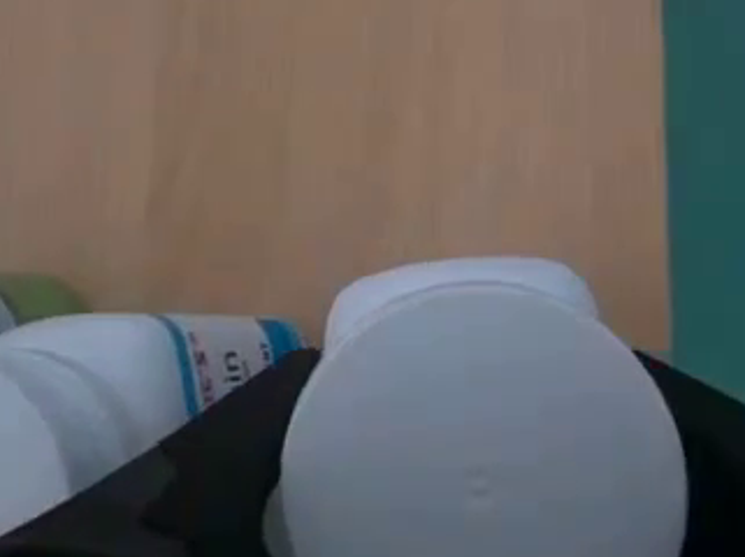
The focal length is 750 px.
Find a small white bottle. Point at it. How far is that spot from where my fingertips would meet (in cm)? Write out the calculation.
Where the fingertips would meet: at (466, 386), depth ≈ 11.0 cm
Small white bottle: at (486, 495), depth ≈ 7.1 cm
Forward = object depth - fingertip depth = 7.1 - 11.0 = -3.9 cm
Right of the fingertips ≈ -0.2 cm
Down from the fingertips ≈ 0.4 cm
Straight-line distance = √(forward² + right² + down²) = √((-3.9)² + (-0.2)² + 0.4²) = 3.9 cm
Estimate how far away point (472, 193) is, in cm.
15.9
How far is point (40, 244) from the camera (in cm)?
18.5
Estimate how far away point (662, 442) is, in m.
0.070
